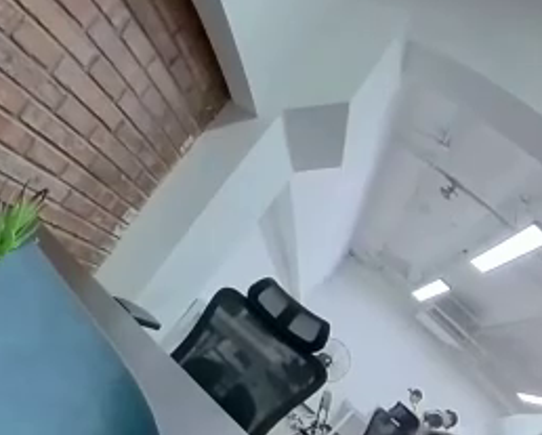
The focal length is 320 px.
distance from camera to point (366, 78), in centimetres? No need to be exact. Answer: 114 cm
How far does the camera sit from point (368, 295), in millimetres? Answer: 5073 mm
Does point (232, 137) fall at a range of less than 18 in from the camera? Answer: no
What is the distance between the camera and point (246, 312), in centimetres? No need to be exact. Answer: 122 cm
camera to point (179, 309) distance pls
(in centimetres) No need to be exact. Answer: 127 cm
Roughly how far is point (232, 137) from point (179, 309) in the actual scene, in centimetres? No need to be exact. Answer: 72 cm
